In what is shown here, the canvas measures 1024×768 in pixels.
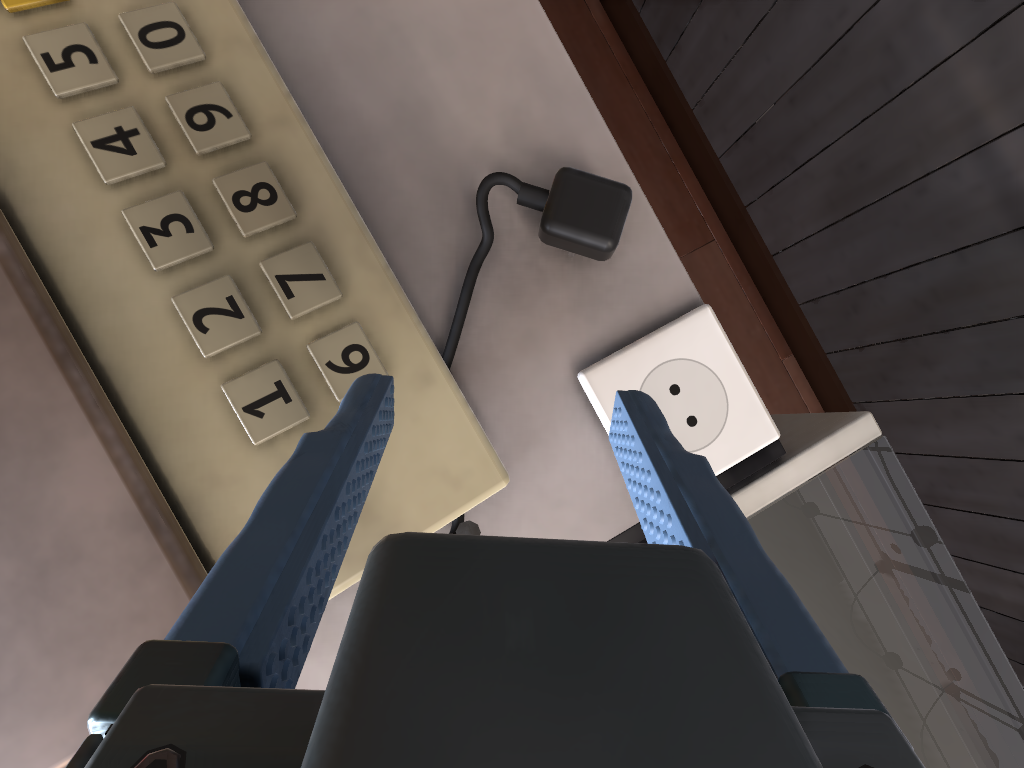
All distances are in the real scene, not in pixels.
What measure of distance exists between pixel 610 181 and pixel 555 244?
39 mm

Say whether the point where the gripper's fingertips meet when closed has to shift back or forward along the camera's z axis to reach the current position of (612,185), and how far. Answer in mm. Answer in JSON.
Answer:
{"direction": "forward", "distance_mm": 98}

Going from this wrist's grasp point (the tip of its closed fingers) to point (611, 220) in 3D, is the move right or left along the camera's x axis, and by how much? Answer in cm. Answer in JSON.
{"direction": "right", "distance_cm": 5.0}

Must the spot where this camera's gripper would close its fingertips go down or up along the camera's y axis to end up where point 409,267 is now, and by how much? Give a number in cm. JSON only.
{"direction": "up", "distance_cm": 6.9}

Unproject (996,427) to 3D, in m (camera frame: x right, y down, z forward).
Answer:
(0.824, 0.074, 0.943)

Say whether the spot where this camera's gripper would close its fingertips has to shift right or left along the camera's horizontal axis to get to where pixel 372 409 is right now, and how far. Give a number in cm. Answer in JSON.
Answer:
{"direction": "left", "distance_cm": 3.3}

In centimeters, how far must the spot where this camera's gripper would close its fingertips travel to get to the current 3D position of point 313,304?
11.2

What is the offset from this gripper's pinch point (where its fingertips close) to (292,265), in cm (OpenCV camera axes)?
(-9.1, -5.7, 6.6)

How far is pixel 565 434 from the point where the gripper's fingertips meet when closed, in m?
0.136

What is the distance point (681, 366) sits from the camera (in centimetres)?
29.6

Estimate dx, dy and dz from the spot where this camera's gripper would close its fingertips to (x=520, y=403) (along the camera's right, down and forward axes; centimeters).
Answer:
(0.7, 0.3, 12.9)

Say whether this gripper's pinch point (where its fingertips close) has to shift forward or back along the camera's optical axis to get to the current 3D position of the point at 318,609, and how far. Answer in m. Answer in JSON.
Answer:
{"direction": "back", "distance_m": 0.073}

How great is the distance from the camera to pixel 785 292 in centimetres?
125.4

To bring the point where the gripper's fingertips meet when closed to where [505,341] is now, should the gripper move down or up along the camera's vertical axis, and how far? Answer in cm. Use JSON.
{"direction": "up", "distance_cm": 3.0}

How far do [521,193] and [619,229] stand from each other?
5.1cm

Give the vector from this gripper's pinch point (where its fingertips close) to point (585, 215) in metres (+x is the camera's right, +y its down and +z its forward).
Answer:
(0.038, -0.088, 0.096)

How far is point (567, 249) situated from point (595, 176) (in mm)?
37

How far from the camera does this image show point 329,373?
23.1 centimetres

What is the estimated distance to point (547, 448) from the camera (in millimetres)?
298

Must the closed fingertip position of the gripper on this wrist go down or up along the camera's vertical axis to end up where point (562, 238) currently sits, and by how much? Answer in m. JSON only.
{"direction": "up", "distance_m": 0.078}
